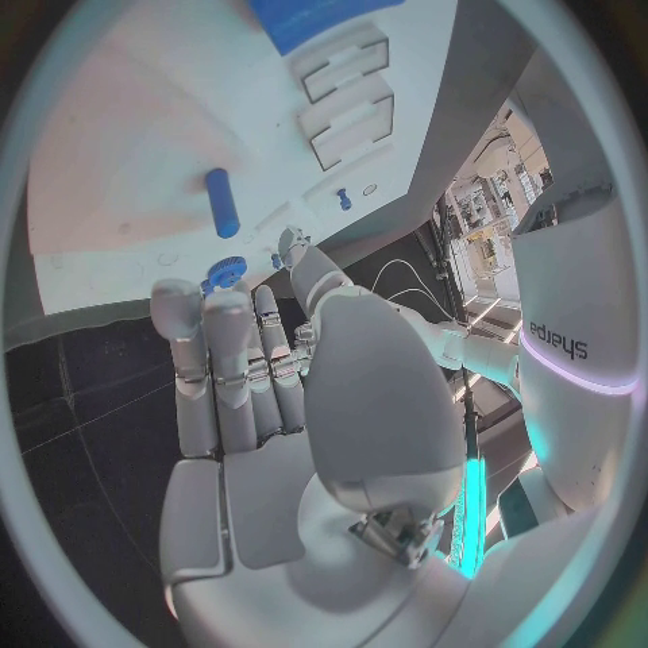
i need the depth for the spot at (x=239, y=273)
In cm, please.
about 25.6 cm

i need the depth for the spot at (x=462, y=242)
In cm, please.
about 233.9 cm

i need the depth for the spot at (x=184, y=218)
In cm, please.
about 11.9 cm

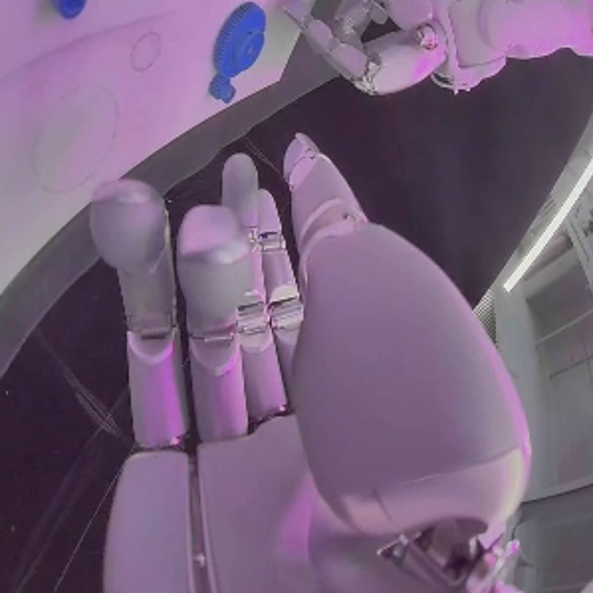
i need the depth for the spot at (x=488, y=98)
In cm, please.
about 67.4 cm

i need the depth for the spot at (x=219, y=137)
In cm, please.
about 32.2 cm

i need the depth for the spot at (x=155, y=2)
In cm, please.
about 10.4 cm

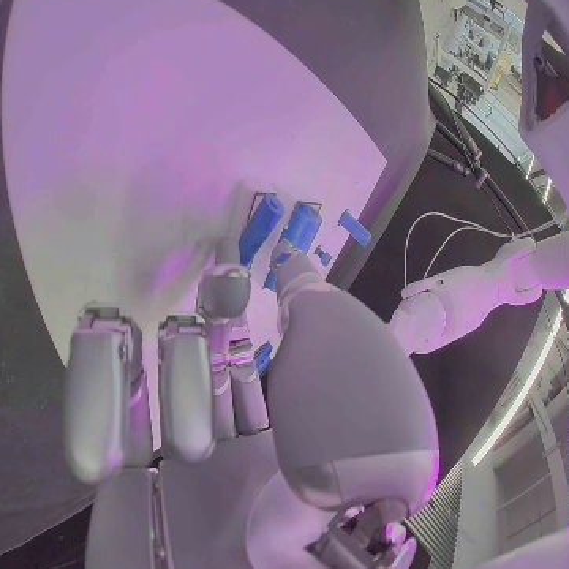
i need the depth for the spot at (x=405, y=124)
In cm, please.
about 27.6 cm

i need the depth for the spot at (x=241, y=100)
In cm, please.
about 8.8 cm

i need the depth for the spot at (x=150, y=218)
In cm, please.
about 8.6 cm

